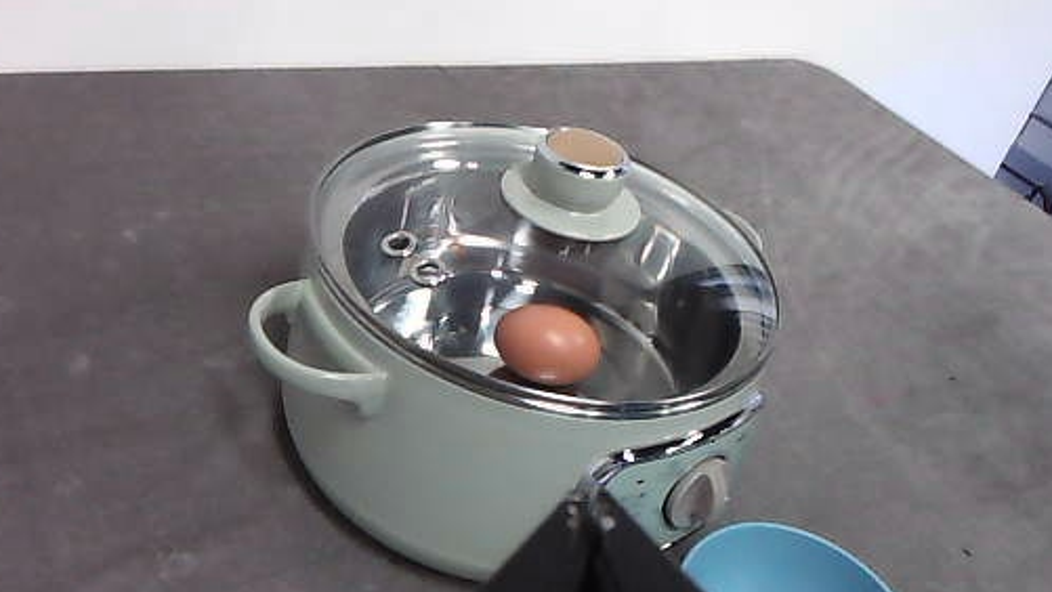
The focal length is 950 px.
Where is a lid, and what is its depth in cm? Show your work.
Pixel: (450, 225)
Edge pixels: (317, 258), (772, 282)
Apparent size = √((772 − 317)² + (282 − 258)²) = 456 px
Real size ≈ 24.0 cm
Depth = focal length × real size / apparent size = 950 × 24.0 / 456 = 50.0 cm
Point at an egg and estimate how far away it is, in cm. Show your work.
Pixel: (546, 345)
Edge pixels: (496, 344), (599, 344)
Apparent size = 599 − 496 = 103 px
Real size ≈ 5.8 cm
Depth = focal length × real size / apparent size = 950 × 5.8 / 103 = 53.5 cm
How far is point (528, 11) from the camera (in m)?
0.95
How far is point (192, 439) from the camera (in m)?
0.51
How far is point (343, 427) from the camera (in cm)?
44.0
